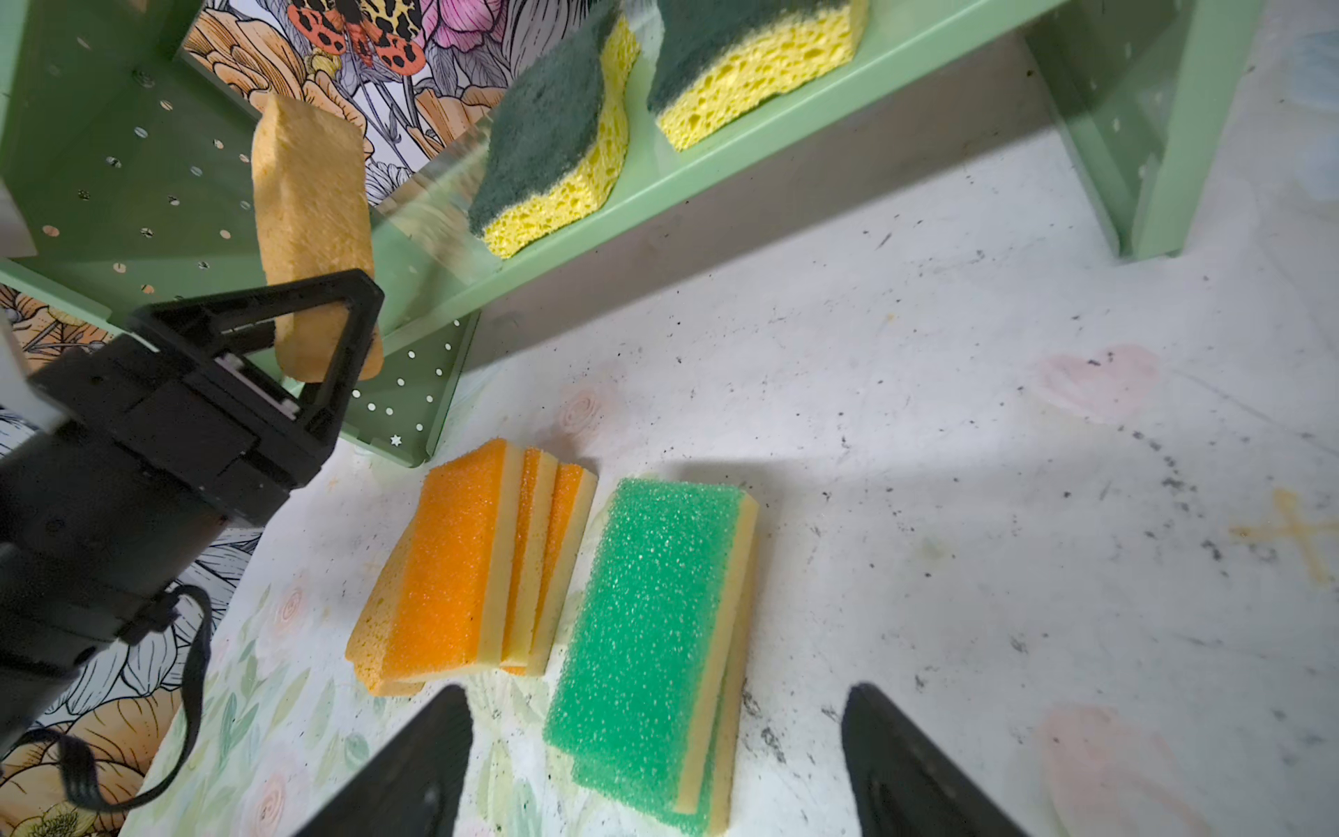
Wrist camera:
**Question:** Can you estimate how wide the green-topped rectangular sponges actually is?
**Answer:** Close to 6.9 centimeters.

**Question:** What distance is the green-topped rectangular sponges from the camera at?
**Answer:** I'd say 19.6 centimeters.

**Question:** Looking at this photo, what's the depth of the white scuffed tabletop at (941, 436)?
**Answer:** Roughly 20.4 centimeters.

